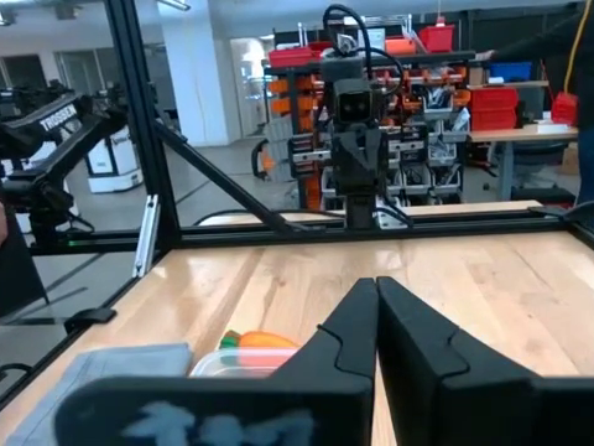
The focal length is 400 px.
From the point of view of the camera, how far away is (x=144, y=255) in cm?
69.3

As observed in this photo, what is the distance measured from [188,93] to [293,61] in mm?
3161

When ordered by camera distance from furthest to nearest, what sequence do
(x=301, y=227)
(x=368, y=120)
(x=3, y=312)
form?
(x=3, y=312) > (x=301, y=227) > (x=368, y=120)

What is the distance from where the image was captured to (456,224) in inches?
27.10

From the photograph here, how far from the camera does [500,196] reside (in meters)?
2.604

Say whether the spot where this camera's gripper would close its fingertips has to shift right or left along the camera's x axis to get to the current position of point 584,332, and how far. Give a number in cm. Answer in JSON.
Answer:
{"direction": "right", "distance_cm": 29.0}

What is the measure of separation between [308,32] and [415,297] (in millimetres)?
3285

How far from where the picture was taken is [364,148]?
501 millimetres

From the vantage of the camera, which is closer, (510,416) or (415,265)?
(510,416)

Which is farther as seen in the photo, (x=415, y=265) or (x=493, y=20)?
(x=493, y=20)

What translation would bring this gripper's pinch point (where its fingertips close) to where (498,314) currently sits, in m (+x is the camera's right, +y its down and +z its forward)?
(0.218, 0.089, 0.347)

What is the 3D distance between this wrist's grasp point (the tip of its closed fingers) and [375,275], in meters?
0.491

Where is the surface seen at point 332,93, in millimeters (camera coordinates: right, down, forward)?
(49, -175, 543)

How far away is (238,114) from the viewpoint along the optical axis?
17.389 feet

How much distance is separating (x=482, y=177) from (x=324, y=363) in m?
3.807

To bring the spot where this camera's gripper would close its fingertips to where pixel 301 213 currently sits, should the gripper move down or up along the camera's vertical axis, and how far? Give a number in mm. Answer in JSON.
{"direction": "up", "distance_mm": 39}

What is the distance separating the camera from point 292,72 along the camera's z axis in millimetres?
2350

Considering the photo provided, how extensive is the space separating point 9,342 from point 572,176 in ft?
13.422

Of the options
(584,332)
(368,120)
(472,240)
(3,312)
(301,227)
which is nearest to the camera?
(584,332)

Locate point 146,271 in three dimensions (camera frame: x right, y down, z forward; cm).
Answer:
(-24.5, 8.1, 68.5)

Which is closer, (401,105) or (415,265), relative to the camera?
(415,265)

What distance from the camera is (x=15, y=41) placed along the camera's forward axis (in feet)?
15.188

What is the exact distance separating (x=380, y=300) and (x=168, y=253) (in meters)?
0.715

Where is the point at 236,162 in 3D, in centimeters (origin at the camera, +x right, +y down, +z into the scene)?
(-63.3, -64.5, 440.5)

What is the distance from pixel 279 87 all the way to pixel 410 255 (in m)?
2.057

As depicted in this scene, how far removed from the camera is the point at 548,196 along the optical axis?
2517mm

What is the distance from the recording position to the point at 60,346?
1.654ft
